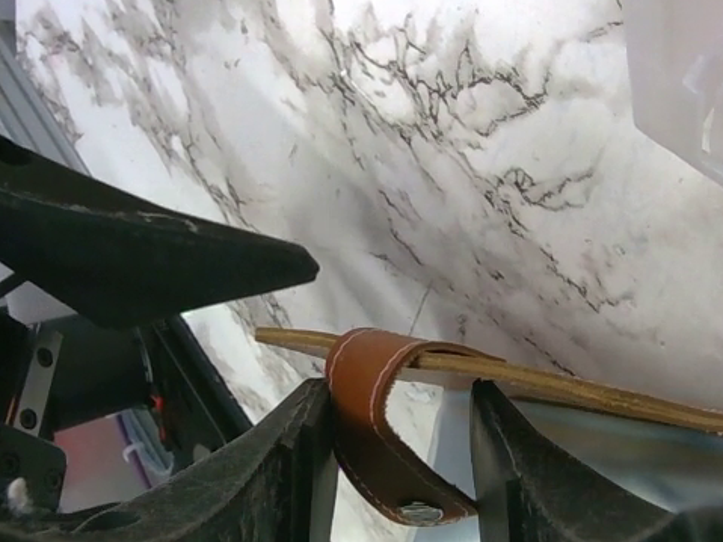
Straight-line distance, the spot at [258, 414] to the spot at [488, 17]? [inches] Tell me briefly. Answer: 8.7 inches
What distance is the spot at [488, 17] from the camera at? [inches] Tell me briefly. Answer: Looks like 6.9 inches.
If I'm looking through this camera, how far away is the spot at [86, 307]? [inches] Tell me briefly. Answer: About 7.9 inches.
